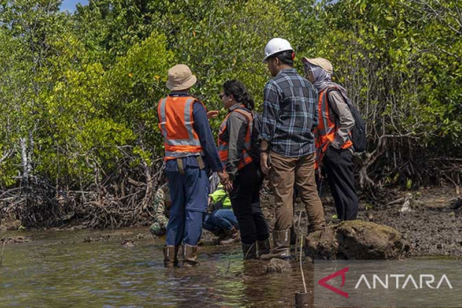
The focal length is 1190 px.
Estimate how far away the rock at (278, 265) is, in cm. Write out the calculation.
Edges: (265, 266), (291, 266)
True size ≈ 22.3 cm
Size in pixels = 291 − 265 = 26 px
Depth = focal length × true size ÷ size in pixels = 1190 × 22.3 ÷ 26 = 1020.7 cm
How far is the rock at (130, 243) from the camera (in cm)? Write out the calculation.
Edges: (121, 243), (137, 243)
True size ≈ 21.4 cm
Size in pixels = 137 − 121 = 16 px
Depth = focal length × true size ÷ size in pixels = 1190 × 21.4 ÷ 16 = 1591.6 cm
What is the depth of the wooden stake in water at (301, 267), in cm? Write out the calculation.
Edges: (301, 236), (305, 293)
True size ≈ 37.2 cm
Size in pixels = √((305 − 301)² + (293 − 236)²) = 57 px
Depth = focal length × true size ÷ size in pixels = 1190 × 37.2 ÷ 57 = 776.6 cm
